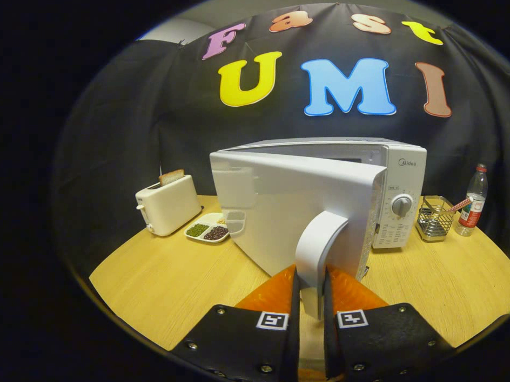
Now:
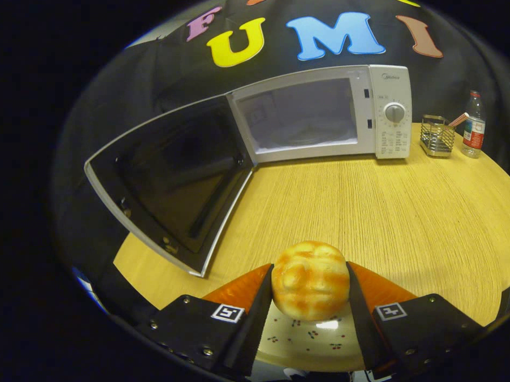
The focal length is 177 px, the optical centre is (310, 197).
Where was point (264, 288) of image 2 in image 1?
on the gripper
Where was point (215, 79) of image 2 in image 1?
[218, 115]
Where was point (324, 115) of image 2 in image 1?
hidden
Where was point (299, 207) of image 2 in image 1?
hidden
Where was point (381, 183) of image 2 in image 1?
[375, 275]
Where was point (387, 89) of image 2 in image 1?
[400, 178]
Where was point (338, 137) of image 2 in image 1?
hidden
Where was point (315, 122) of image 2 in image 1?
hidden
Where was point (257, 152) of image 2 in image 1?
hidden
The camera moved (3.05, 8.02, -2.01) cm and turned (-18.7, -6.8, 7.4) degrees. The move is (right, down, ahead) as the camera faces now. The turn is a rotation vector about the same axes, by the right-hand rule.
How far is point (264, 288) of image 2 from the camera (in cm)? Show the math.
Match in image 1: it moves with the camera, so can't triangulate
Estimated depth ≈ 9.7 cm
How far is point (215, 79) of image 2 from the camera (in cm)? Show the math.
Match in image 1: (218, 115)
Lens distortion: too large to triangulate
Estimated depth ≈ 54.9 cm
